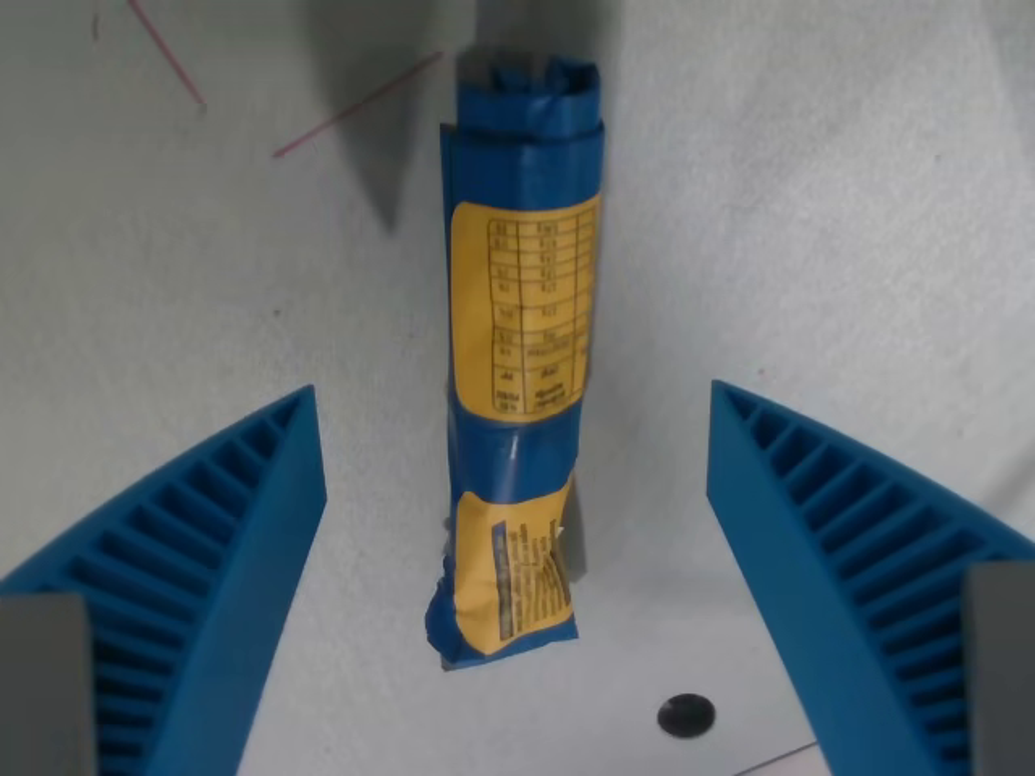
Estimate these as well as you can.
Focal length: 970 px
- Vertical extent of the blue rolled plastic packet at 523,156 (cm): 3.5
